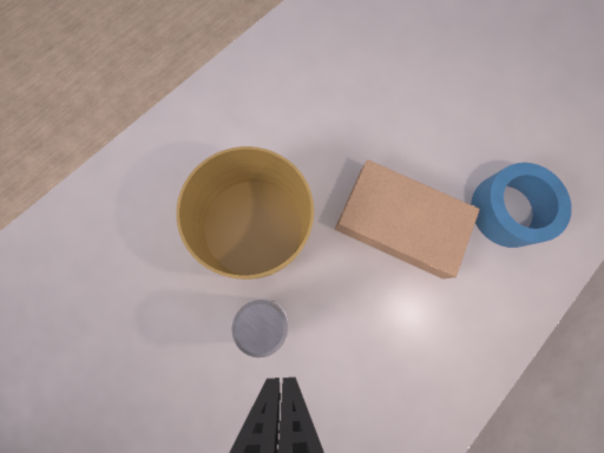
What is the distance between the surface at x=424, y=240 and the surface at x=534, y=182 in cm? 18.8
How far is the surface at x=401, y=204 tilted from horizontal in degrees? 0
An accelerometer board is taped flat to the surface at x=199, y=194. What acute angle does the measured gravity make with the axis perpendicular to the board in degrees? 86
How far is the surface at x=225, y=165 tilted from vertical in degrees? 3
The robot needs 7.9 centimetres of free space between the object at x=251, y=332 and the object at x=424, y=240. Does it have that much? yes
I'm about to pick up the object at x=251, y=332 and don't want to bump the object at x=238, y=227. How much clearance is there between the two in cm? 2.4
